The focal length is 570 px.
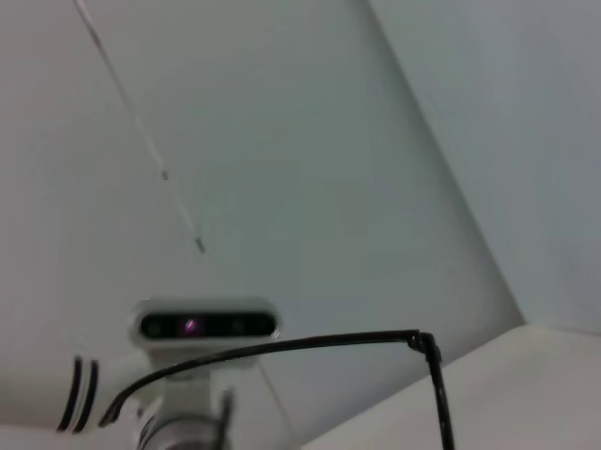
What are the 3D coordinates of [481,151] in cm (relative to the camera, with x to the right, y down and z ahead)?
(23.4, -10.1, 76.7)

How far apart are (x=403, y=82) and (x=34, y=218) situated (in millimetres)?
530

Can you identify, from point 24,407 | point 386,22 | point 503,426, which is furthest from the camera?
point 386,22

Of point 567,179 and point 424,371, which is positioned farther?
point 424,371

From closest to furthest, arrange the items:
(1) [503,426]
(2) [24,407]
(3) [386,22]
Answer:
(2) [24,407] < (1) [503,426] < (3) [386,22]

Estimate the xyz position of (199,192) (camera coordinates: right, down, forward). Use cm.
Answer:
(-14.0, -4.5, 74.4)

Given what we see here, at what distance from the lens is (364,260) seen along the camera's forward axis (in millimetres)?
811

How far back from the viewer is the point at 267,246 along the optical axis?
76.9 cm

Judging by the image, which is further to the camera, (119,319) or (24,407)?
(119,319)

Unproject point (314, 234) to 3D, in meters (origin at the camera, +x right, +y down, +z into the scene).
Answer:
(0.010, 0.012, 0.789)

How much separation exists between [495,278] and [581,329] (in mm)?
148

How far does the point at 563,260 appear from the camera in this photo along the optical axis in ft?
2.370

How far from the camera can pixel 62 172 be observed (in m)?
0.697

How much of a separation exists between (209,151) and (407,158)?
0.947ft

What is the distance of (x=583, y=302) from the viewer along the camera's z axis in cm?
72.9

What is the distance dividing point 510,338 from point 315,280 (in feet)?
1.004

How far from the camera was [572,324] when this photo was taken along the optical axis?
30.56 inches

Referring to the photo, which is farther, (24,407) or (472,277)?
(472,277)

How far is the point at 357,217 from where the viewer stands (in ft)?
2.656

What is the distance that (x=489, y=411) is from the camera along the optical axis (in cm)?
66.3

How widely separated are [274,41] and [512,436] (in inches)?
22.20

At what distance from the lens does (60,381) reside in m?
0.368

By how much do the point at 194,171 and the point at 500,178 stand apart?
1.325 feet
